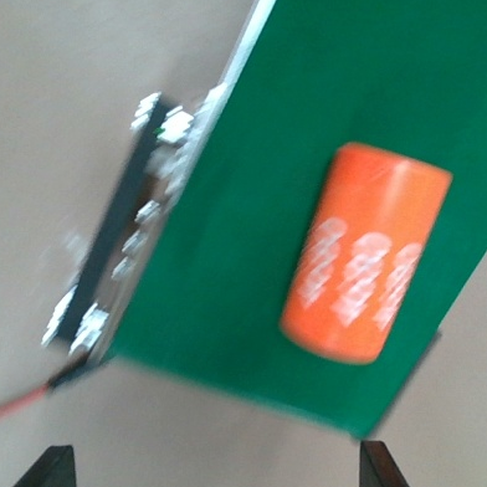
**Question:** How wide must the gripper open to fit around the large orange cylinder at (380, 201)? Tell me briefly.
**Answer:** That'd be about 1.9 inches.

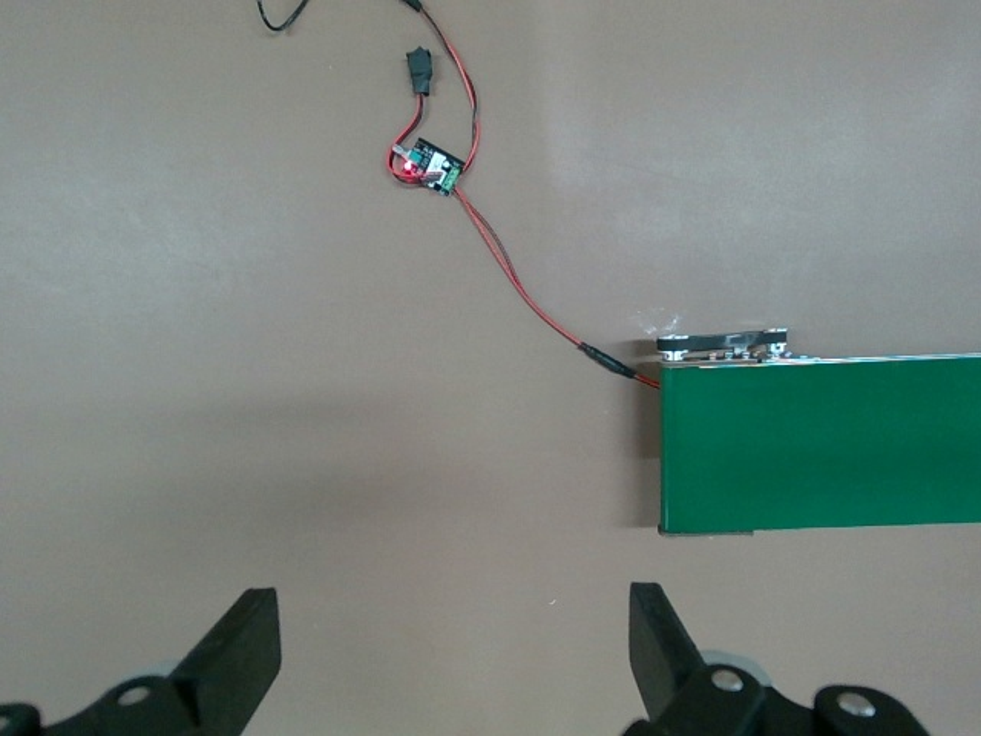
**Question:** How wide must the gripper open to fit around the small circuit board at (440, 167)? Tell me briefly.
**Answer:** That'd be about 1.3 inches.

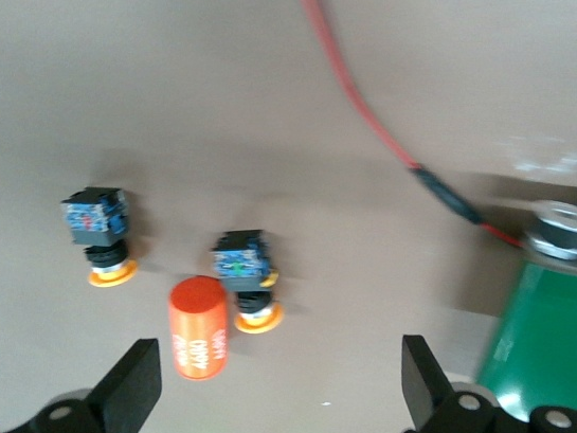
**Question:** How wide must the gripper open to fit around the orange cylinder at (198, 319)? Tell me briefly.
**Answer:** That'd be about 1.8 inches.

